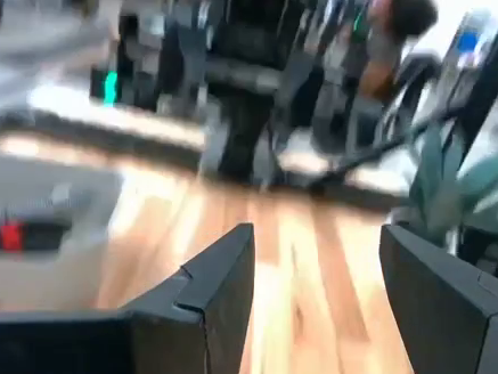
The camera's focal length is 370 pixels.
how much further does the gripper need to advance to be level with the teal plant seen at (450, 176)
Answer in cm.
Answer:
33.3 centimeters
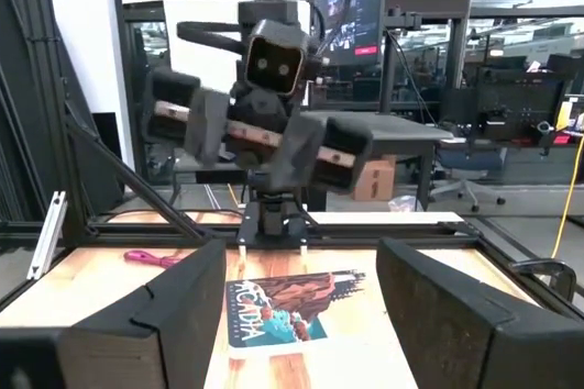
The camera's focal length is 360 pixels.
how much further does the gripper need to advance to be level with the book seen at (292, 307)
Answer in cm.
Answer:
28.2 centimeters
